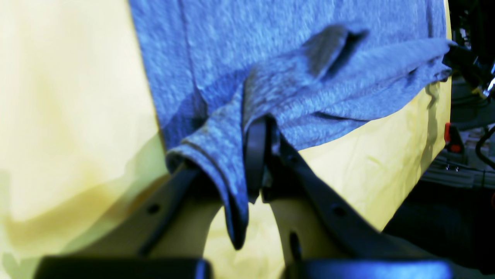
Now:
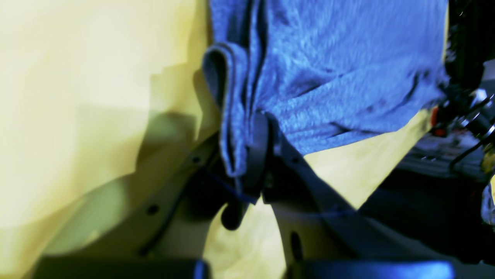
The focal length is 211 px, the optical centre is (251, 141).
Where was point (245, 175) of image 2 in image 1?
moved
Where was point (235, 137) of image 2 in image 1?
moved
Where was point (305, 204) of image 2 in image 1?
on the gripper
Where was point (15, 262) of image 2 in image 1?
out of view
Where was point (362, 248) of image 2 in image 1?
on the gripper
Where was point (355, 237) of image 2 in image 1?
on the gripper
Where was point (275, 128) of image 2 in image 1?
on the gripper
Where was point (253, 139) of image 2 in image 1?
moved
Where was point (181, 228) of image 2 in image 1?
on the gripper
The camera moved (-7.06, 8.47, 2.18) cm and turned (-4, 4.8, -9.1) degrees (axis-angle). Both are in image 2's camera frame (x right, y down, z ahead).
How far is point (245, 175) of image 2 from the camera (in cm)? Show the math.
Match in image 1: it moved, so can't triangulate
Estimated depth: about 9.5 cm
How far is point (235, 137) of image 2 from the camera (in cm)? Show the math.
Match in image 1: it moved, so can't triangulate
Estimated depth: about 9.2 cm
